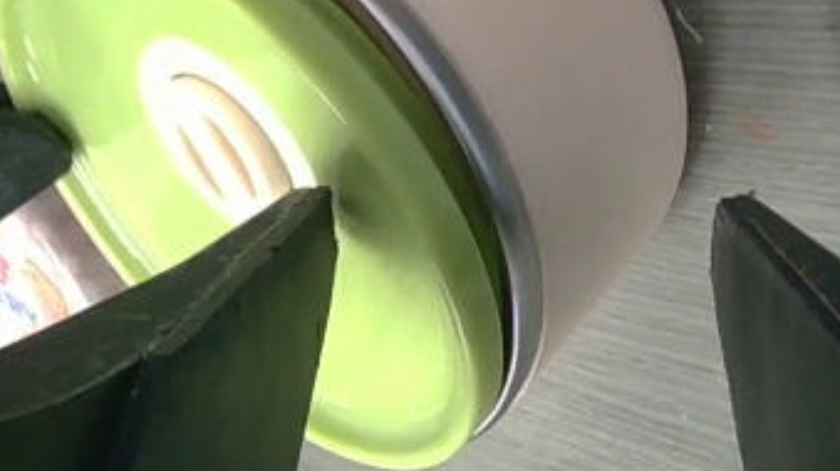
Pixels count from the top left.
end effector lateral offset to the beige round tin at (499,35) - Left by 0.3 centimeters
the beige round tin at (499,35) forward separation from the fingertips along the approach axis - 2.0 centimeters
